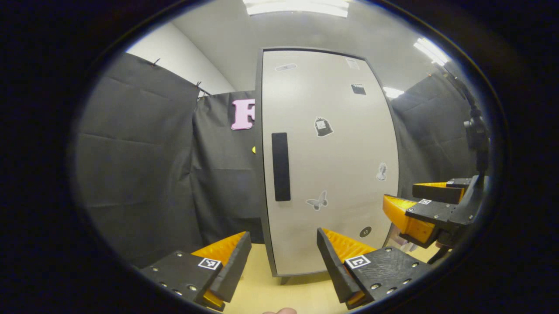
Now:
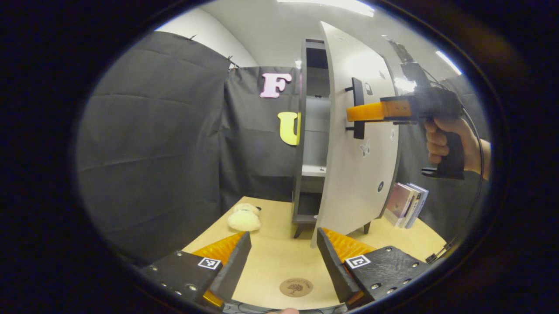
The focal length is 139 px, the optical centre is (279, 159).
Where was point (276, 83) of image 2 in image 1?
[248, 111]
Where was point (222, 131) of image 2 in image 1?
[194, 172]
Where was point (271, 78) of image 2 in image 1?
[242, 105]
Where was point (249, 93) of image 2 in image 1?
[219, 125]
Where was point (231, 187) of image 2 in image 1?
[213, 230]
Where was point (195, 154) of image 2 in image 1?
[168, 199]
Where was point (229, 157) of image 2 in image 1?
[204, 200]
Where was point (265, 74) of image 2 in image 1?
[235, 101]
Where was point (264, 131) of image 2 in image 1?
[239, 170]
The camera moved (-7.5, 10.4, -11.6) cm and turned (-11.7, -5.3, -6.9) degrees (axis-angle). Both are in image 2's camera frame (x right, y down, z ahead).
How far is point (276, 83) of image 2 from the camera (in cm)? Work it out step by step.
Same point in image 1: (248, 111)
Lens distortion: too large to triangulate
Depth ~ 106.4 cm
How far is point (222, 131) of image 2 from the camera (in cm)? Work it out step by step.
Same point in image 1: (194, 172)
Lens distortion: too large to triangulate
Depth ~ 106.0 cm
